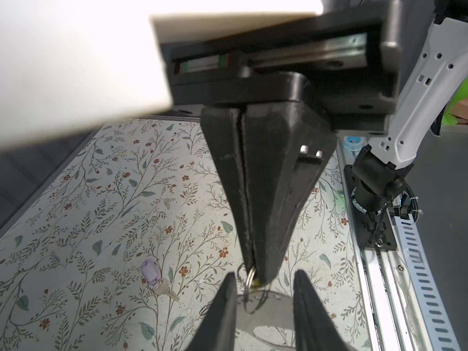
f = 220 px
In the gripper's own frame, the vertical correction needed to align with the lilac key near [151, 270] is 26.6 cm down.
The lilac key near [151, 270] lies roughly 39.4 cm from the fingertips.
